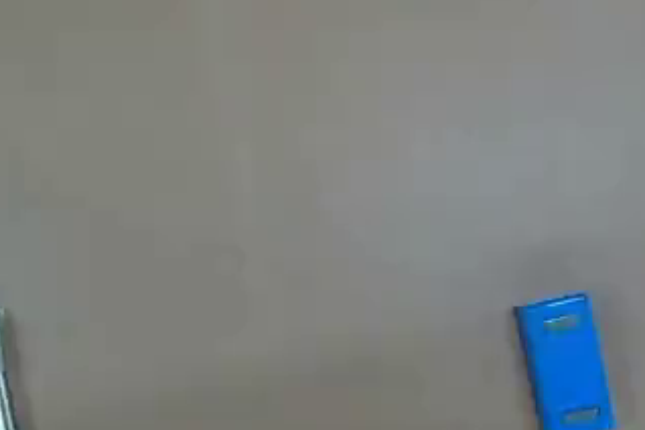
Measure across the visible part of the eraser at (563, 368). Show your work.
Actual size ≈ 6.0 cm
Endpoints: (527, 377), (604, 360)
Size in pixels = √((604 − 527)² + (377 − 360)²) = 79 px
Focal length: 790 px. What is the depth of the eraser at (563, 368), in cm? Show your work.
Distance from the camera = focal length × actual size ÷ size in pixels = 790 × 6.0 ÷ 79 = 60.0 cm
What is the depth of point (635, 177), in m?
0.622
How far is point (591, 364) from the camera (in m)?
0.599
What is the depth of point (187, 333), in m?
0.625
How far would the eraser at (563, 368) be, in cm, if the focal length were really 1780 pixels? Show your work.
Distance from the camera = focal length × actual size ÷ size in pixels = 1780 × 6.0 ÷ 79 = 135.2 cm
